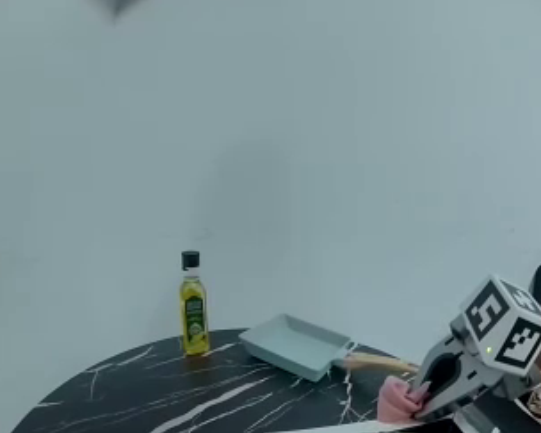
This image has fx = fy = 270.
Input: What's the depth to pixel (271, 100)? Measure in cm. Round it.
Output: It's 84 centimeters away.
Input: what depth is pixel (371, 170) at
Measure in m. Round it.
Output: 0.83 meters or so.
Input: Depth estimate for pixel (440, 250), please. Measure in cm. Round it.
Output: 83 centimeters or so.
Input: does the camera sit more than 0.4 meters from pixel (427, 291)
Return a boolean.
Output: true
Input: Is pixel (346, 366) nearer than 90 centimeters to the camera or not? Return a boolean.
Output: true
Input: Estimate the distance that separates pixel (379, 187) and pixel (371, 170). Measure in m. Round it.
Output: Around 0.06 meters.
